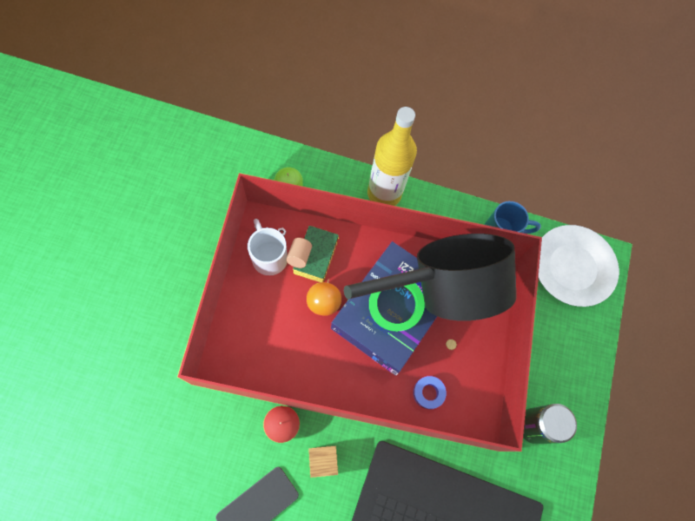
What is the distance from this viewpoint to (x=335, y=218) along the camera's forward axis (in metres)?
1.194

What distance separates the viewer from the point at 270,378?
3.565ft

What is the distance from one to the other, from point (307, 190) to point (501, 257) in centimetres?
38.8

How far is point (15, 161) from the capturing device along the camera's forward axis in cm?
120.5

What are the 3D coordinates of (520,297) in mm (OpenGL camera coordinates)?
(347, -74, -1126)

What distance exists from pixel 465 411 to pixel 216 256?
0.558 metres

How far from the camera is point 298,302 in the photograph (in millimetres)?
1138

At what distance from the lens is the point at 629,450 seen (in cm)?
171.8

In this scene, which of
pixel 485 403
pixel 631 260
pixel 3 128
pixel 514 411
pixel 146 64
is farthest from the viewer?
pixel 146 64

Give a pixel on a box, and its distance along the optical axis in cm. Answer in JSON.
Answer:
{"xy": [390, 309], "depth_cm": 108.1}

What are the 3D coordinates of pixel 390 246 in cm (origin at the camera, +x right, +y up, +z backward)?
(8.6, 2.9, -112.3)

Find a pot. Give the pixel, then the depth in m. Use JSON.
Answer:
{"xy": [457, 286], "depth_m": 0.935}

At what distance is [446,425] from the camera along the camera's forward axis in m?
1.077

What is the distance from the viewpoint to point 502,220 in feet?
4.007

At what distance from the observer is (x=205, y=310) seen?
104.3 cm

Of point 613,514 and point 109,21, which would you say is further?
point 109,21

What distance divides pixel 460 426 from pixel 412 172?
3.611 ft

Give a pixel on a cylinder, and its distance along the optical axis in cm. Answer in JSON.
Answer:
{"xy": [299, 253], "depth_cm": 108.8}

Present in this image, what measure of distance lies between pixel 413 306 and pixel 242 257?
0.363 m

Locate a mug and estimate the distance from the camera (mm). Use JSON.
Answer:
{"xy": [268, 250], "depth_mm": 1165}
